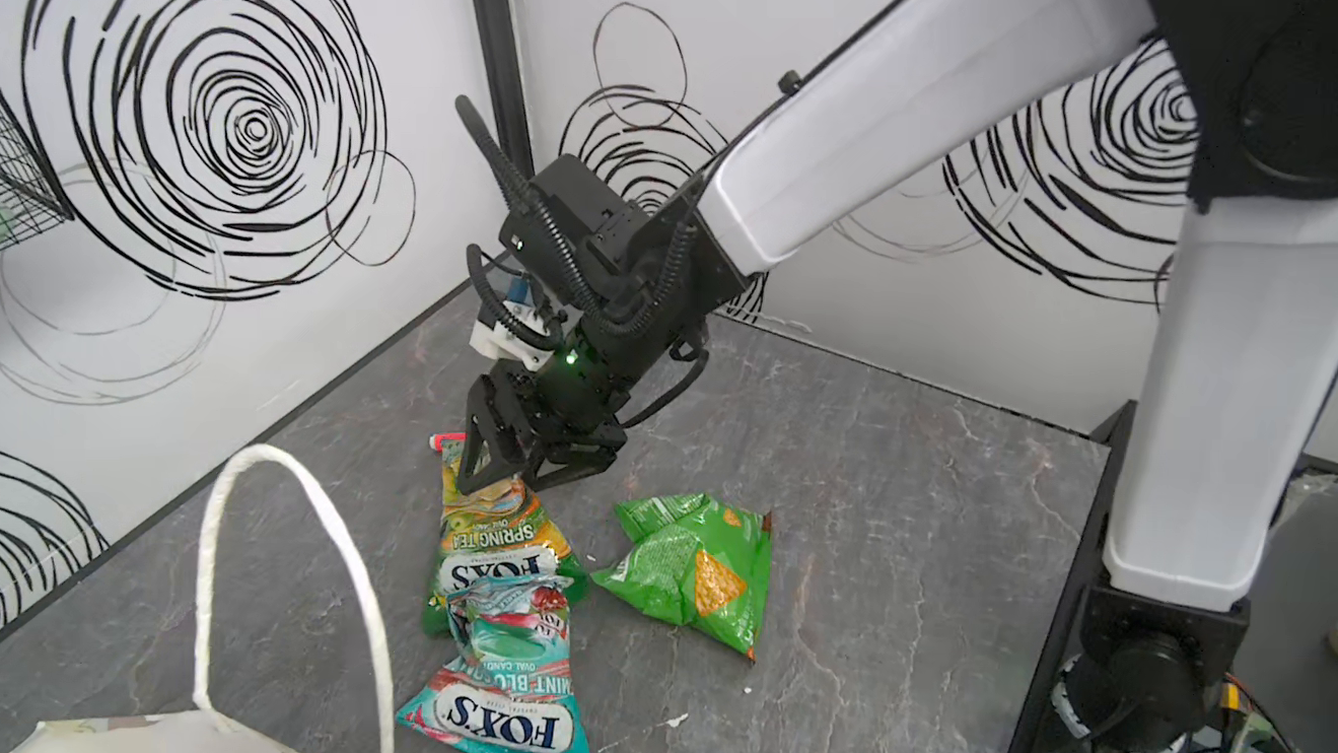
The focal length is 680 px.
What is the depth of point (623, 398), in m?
0.460
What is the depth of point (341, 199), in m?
0.741
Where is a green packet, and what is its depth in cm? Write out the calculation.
Pixel: (690, 575)
Opposite edges: (670, 622), (713, 498)
Apparent size = sqrt((713 - 670)^2 + (622 - 498)^2) = 131 px
Real size ≈ 9.2 cm
Distance = focal length * real size / apparent size = 680 * 9.2 / 131 = 47.8 cm
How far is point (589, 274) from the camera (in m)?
0.406
